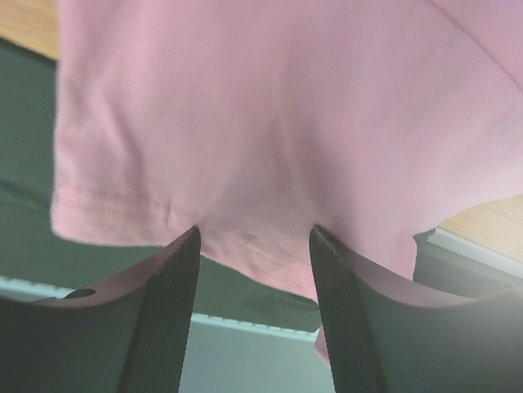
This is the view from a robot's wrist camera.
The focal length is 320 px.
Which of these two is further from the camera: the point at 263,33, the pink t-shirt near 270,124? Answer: the pink t-shirt near 270,124
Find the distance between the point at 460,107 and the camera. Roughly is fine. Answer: 12 cm
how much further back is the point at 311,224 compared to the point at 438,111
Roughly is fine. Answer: 3 cm
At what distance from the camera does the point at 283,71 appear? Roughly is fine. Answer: 11 cm
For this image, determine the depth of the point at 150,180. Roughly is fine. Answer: 13 cm
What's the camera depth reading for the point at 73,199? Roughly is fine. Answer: 12 cm
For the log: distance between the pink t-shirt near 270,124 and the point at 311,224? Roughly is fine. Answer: 5 cm
